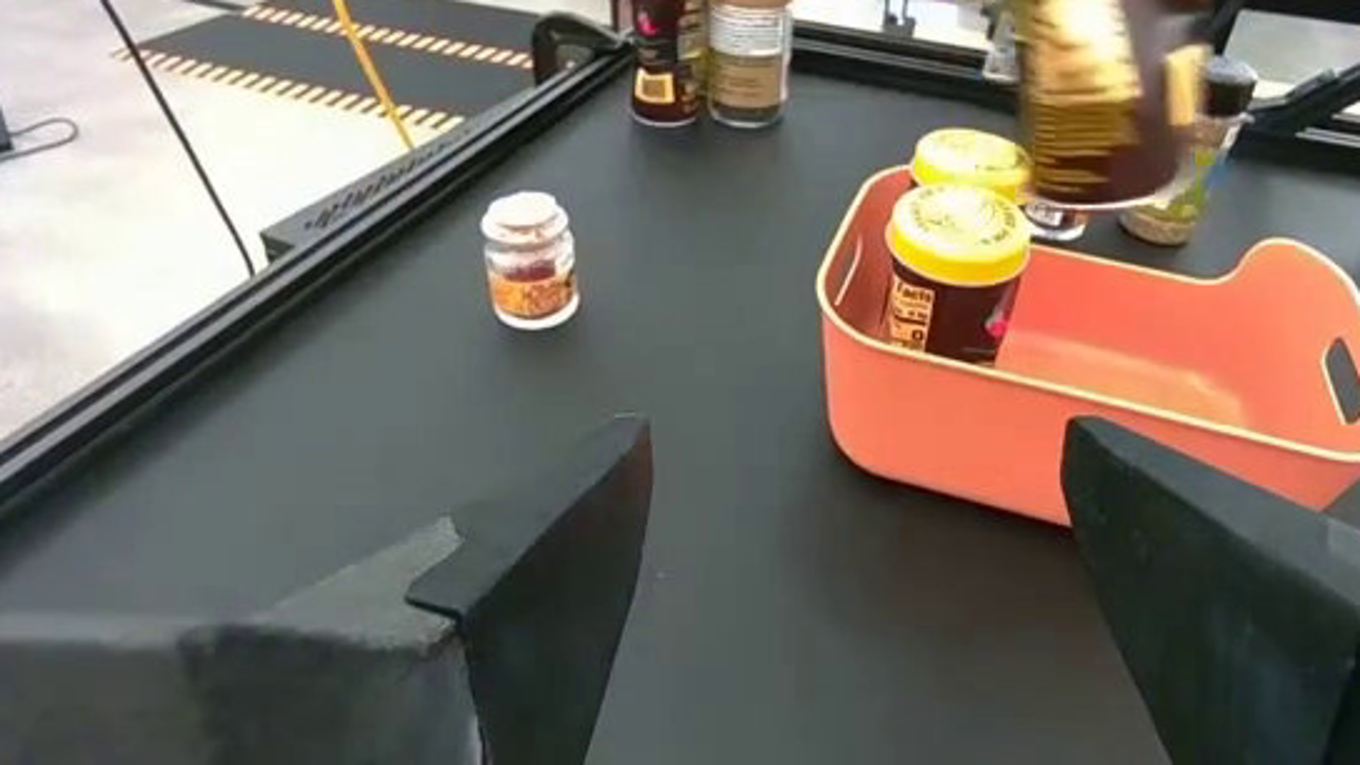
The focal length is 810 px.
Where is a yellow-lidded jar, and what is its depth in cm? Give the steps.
Position in the image: (956, 231)
Opposite edges: (894, 257), (1017, 283)
Apparent size = sqrt((1017 - 894)^2 + (283 - 257)^2) = 126 px
Actual size ≈ 4.3 cm
Distance from the camera = focal length * actual size / apparent size = 810 * 4.3 / 126 = 27.6 cm
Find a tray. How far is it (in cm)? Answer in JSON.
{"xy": [1233, 363], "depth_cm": 37.3}
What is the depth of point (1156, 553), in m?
0.084
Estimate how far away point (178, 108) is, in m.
2.428
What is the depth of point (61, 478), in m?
0.301
